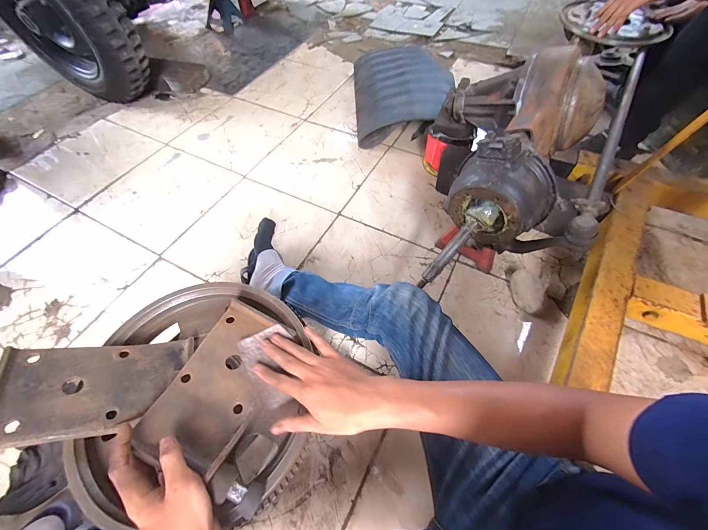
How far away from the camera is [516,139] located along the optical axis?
1.780 ft

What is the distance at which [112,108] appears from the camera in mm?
1420

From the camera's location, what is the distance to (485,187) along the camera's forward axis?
1.851 ft

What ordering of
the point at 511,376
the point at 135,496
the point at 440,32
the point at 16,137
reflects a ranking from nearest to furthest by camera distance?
the point at 135,496
the point at 511,376
the point at 16,137
the point at 440,32

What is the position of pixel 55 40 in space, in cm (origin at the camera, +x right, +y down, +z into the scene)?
(-116.2, -87.4, 120.6)

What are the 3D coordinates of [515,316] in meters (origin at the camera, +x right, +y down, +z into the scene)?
(0.433, 0.138, 0.830)

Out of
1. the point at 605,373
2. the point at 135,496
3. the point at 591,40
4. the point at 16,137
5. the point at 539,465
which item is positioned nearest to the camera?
the point at 135,496

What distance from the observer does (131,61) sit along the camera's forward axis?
120.1 cm

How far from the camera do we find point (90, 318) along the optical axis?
867 mm

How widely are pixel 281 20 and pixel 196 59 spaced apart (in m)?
0.590

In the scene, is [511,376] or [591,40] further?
[591,40]

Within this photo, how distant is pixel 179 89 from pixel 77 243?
2.904 feet

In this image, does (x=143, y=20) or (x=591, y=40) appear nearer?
(x=591, y=40)

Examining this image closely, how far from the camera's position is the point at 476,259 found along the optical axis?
89.4 centimetres

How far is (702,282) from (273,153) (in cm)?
142.7

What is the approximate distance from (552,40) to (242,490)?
2170mm

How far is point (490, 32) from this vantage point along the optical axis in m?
1.706

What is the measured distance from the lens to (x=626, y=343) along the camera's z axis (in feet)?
2.571

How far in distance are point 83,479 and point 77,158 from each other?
52.52 inches

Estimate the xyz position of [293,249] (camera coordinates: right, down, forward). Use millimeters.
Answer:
(-186, -48, 960)

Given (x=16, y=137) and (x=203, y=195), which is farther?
(x=16, y=137)

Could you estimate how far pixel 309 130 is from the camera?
4.277ft

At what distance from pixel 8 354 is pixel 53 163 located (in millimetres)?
1231
